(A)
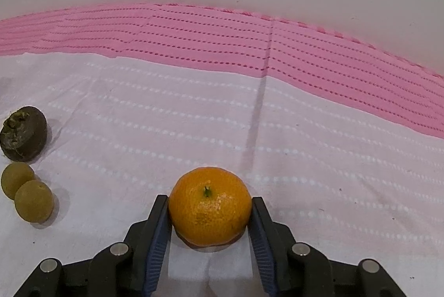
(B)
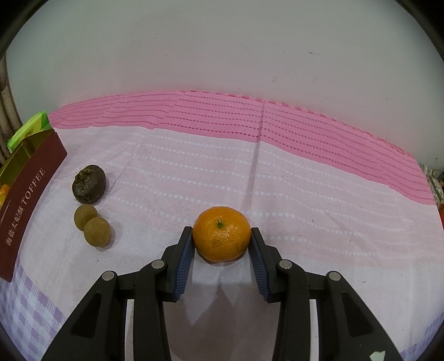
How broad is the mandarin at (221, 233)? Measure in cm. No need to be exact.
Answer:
4 centimetres
